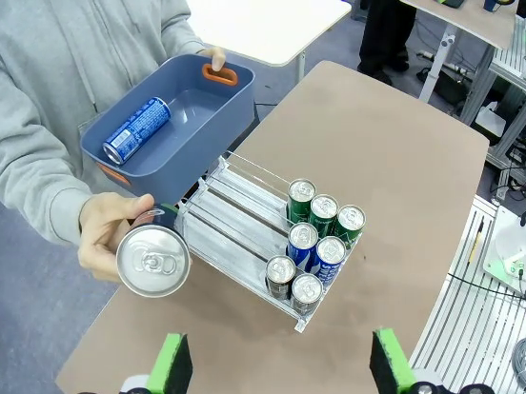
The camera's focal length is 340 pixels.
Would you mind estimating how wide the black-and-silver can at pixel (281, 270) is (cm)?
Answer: 4.7 centimetres
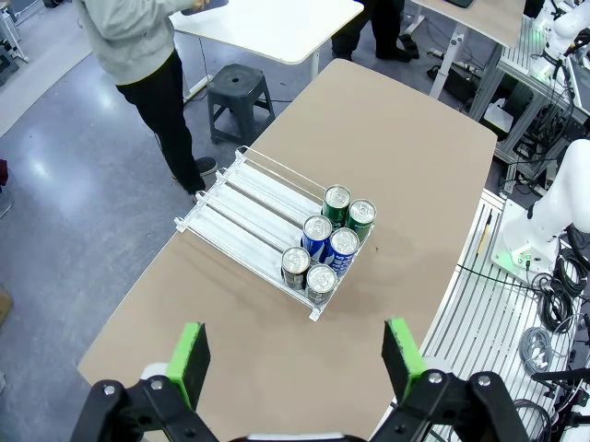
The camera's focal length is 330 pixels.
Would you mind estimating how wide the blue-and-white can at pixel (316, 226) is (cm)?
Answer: 4.6 centimetres
